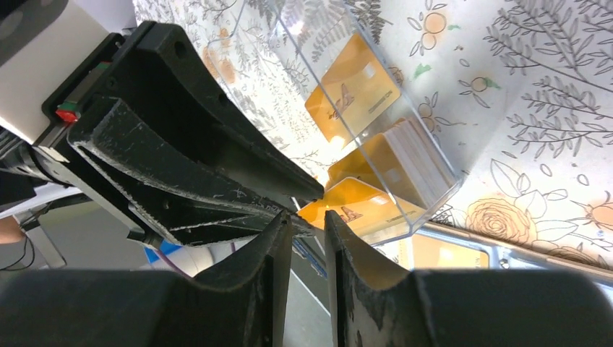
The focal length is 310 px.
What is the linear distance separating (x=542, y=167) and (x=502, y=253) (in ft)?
0.202

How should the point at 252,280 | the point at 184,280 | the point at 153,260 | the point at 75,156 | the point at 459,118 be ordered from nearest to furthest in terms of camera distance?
the point at 184,280 → the point at 252,280 → the point at 75,156 → the point at 459,118 → the point at 153,260

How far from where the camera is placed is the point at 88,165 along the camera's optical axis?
13.4 cm

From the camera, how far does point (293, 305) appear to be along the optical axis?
0.490m

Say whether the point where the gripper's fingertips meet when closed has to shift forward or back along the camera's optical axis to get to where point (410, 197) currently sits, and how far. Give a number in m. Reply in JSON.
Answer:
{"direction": "forward", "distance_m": 0.034}

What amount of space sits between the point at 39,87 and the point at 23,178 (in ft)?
0.418

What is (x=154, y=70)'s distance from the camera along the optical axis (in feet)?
0.465

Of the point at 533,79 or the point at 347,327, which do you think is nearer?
the point at 347,327

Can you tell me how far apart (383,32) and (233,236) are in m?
0.161

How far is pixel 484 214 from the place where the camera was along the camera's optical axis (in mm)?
198

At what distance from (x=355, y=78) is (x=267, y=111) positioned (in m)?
0.134

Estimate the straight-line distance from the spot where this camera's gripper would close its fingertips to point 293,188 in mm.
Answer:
41

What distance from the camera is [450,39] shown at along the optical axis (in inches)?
6.83

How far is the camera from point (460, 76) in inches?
6.99

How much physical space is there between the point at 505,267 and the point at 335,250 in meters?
0.157

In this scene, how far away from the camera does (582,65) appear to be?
0.137 meters

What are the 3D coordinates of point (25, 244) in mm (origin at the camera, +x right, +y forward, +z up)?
(-683, 744, -163)

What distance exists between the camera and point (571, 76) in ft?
0.463

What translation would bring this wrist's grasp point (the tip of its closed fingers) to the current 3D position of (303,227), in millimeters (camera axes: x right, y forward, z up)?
(-2, 27, -10)

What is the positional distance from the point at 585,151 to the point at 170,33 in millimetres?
200

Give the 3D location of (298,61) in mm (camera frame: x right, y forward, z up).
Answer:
(-10, 273, 101)

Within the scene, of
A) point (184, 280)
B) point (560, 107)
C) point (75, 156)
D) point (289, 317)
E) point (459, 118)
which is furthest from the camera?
point (289, 317)

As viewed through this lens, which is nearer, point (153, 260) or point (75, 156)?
point (75, 156)

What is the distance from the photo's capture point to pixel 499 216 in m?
0.191

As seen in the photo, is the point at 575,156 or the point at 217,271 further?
the point at 575,156

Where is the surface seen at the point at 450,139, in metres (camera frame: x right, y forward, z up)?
(0.089, 0.196, 0.023)

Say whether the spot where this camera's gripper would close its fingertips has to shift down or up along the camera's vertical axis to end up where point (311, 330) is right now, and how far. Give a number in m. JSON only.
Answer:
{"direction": "down", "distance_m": 0.215}
